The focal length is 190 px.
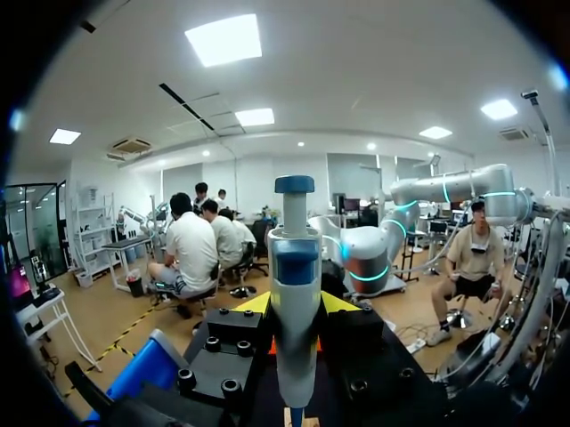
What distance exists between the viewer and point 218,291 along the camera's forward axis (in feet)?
7.921

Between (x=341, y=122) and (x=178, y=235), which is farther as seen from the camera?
(x=341, y=122)

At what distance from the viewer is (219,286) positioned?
2551mm

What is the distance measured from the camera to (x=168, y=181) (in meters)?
5.121

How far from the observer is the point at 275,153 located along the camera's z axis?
5.141 m

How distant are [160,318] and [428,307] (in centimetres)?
308.2

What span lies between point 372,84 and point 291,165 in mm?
3628

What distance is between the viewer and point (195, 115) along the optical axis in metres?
2.284

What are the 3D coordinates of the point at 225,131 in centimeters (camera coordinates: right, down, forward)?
(-134.0, -179.4, 324.3)

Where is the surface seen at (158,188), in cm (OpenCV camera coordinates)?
(-456.7, -115.6, 514.6)

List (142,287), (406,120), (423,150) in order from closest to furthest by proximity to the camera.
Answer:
(142,287) → (406,120) → (423,150)

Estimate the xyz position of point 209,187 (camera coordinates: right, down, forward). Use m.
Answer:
(-2.510, -1.045, 5.189)

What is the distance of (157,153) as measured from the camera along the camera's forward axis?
3.314 metres

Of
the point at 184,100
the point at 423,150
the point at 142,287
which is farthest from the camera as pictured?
the point at 423,150

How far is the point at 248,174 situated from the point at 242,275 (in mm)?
3463

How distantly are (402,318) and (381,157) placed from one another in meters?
5.233

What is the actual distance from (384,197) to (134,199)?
5970 millimetres

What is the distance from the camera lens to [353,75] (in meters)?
1.613

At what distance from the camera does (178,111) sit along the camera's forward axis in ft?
6.584

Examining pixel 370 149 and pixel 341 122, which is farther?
pixel 370 149

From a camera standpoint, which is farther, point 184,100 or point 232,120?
point 232,120

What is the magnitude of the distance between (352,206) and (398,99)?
141.11 inches

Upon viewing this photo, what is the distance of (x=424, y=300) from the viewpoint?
1756mm
